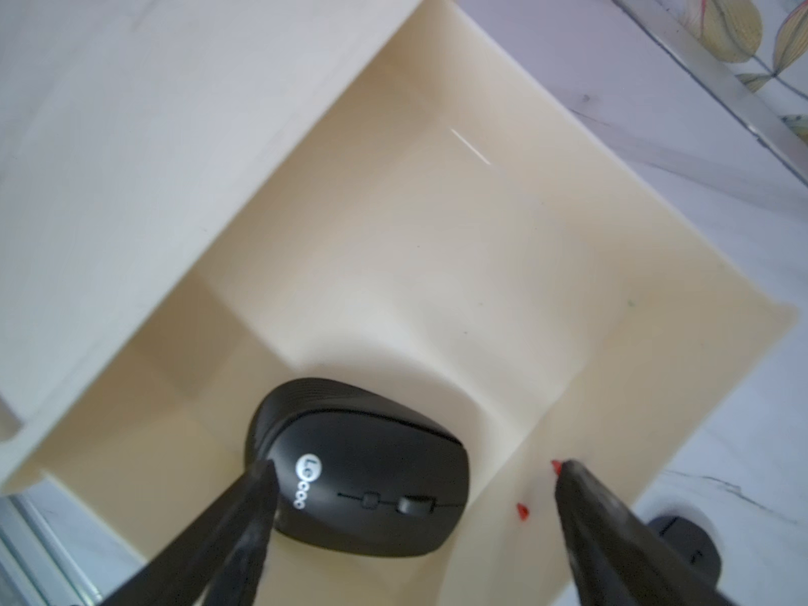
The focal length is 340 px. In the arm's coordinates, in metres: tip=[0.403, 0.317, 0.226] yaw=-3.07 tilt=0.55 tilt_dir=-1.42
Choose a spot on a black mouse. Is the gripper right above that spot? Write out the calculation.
Black mouse: at (373, 468)
Spot straight below the gripper: (422, 423)
Offset right in the image ~ -0.020 m
Offset up in the image ~ -0.015 m
Image right, in the arm's axes = (cos(yaw), sin(yaw)) = (cos(-3.07), sin(-3.07)) = (-0.997, -0.072)
Image up, in the arm's axes = (-sin(yaw), cos(yaw)) = (0.072, -0.997)
Move = offset right * image right + offset up * image up = -0.020 * (-0.997, -0.072) + (-0.015) * (0.072, -0.997) = (0.019, 0.016) m
Goal = tip + move = (0.403, 0.317) + (0.019, 0.016) = (0.422, 0.333) m
Distance to move = sqrt(0.019**2 + 0.016**2) = 0.025 m
Lined up (within 0.02 m)? 0.025 >= 0.02, so no
